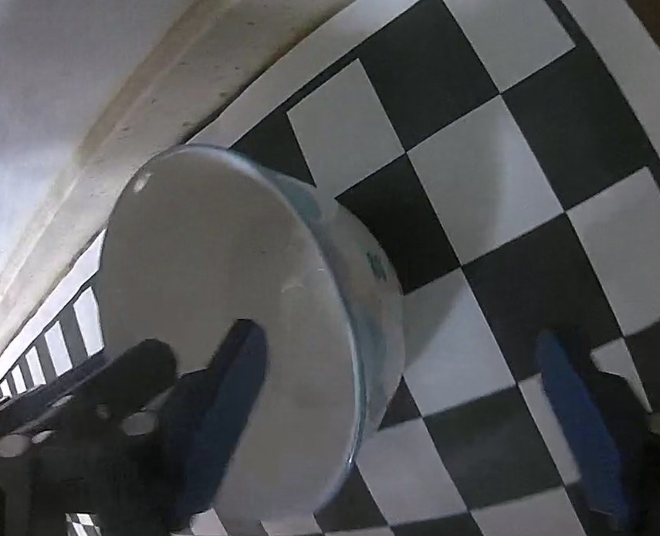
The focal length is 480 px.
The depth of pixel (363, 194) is 17 centimeters.
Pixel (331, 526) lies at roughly 20 centimeters from the camera.
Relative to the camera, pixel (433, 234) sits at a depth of 16 centimeters.
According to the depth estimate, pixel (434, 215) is 16 centimeters from the camera.
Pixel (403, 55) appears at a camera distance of 16 centimeters.
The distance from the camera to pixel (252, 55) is 18 centimeters.
